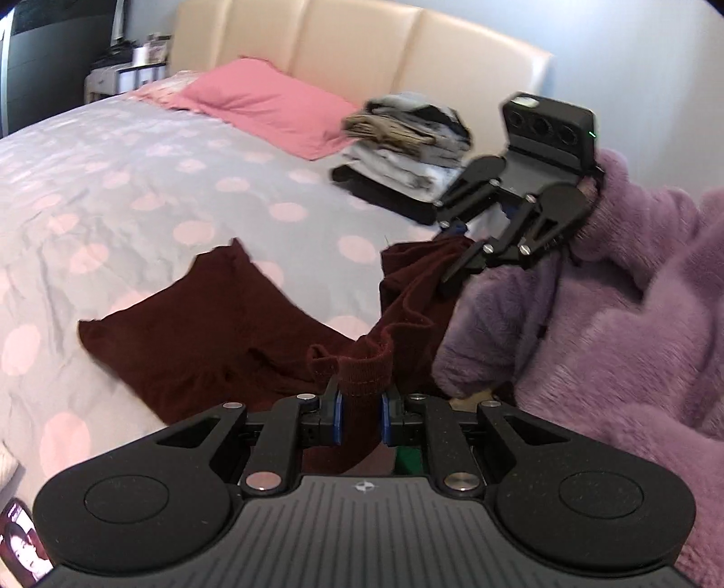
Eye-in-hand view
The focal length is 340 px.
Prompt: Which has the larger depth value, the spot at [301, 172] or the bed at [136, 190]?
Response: I think the spot at [301, 172].

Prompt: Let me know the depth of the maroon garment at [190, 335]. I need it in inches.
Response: Close to 12.8 inches.

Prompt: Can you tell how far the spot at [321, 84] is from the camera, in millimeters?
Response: It's about 1115 millimeters away.

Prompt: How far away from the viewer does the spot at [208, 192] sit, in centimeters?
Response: It's roughly 56.3 centimeters from the lens.

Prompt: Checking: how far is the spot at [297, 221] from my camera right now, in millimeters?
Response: Close to 558 millimeters.

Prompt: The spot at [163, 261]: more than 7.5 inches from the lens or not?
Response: Yep

